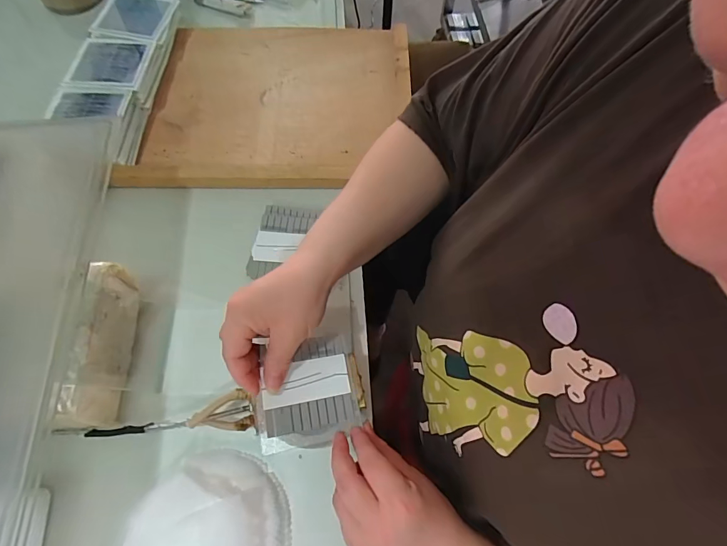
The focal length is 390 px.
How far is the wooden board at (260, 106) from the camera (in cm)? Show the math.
Edge pixels: (112, 185), (406, 28)
Actual size ≈ 47.1 cm
Apparent size = √((406 - 112)² + (185 - 28)²) = 333 px
Distance = focal length × actual size / apparent size = 390 × 47.1 / 333 = 55.2 cm
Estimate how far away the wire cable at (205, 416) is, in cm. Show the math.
Edge pixels: (52, 429), (255, 419)
Actual size ≈ 19.0 cm
Apparent size = √((255 - 52)² + (429 - 419)²) = 203 px
Distance = focal length × actual size / apparent size = 390 × 19.0 / 203 = 36.5 cm
